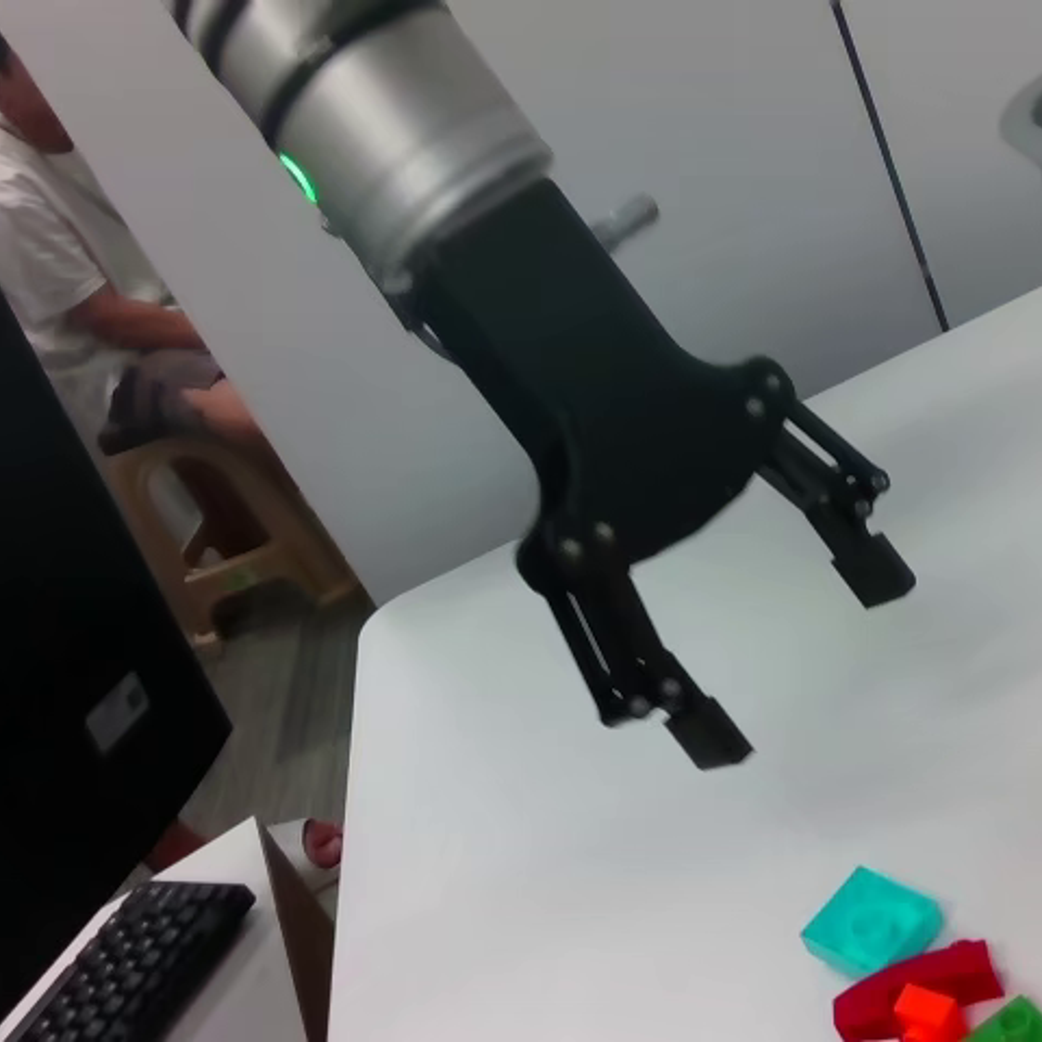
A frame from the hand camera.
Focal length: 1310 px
What's the minimum gripper opening that fits around the blue block located at x=878, y=921?
(A) 2cm
(B) 5cm
(C) 3cm
=> (C)
Give the depth of the wooden stool located at x=294, y=552 relative to the camera.
(A) 258cm
(B) 26cm
(C) 56cm
(D) 120cm
=> (A)
Is it the blue block located at x=878, y=921 or the keyboard located at x=168, y=934 that's closer to the camera?
(A) the keyboard
(B) the blue block
=> (B)
